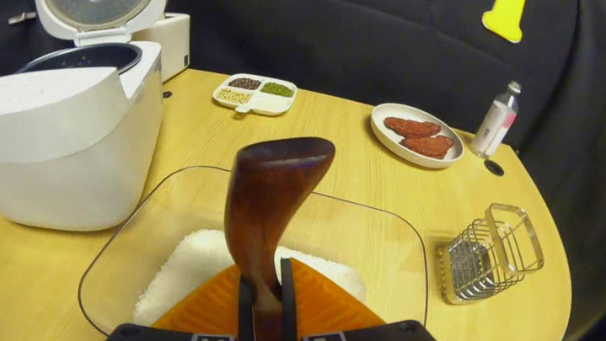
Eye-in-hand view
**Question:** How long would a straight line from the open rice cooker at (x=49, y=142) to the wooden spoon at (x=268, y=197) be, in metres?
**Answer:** about 0.168 m

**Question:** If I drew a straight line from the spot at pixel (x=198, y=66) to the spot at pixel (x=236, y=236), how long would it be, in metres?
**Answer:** about 0.757 m

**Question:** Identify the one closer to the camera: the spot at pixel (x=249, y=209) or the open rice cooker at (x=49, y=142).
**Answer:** the spot at pixel (x=249, y=209)

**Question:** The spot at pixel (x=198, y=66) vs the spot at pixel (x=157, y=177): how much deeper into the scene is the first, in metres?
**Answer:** about 0.376 m

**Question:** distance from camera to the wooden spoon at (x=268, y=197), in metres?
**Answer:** about 0.086 m

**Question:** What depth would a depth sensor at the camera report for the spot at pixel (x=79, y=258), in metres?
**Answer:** about 0.194 m

